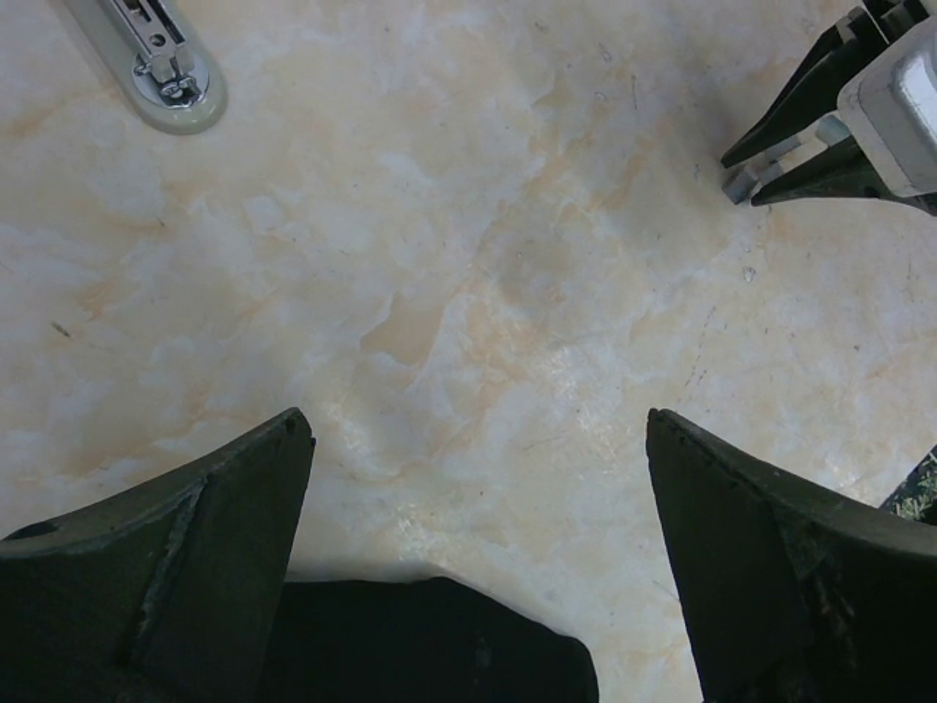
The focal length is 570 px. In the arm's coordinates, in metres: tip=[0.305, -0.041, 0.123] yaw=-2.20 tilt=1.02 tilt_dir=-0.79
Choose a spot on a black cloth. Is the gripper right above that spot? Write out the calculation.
Black cloth: pixel (431, 640)
Where the gripper would land: (418, 426)
Offset right in the image ≈ 0.005 m
Offset up in the image ≈ -0.088 m
Image right, in the arm's axes = (cos(yaw), sin(yaw)) = (cos(-2.20), sin(-2.20)) = (-0.589, -0.808)
Image up, in the arm's axes = (-sin(yaw), cos(yaw)) = (0.808, -0.589)
Move = offset right × image right + offset up × image up = 0.005 × (-0.589, -0.808) + (-0.088) × (0.808, -0.589) = (-0.074, 0.048) m
New position = tip + move = (0.305, -0.041) + (-0.074, 0.048) = (0.231, 0.007) m
Distance to move = √((-0.074)² + 0.048²) = 0.088 m
Lined up (within 0.02 m)? 0.088 ≥ 0.02, so no
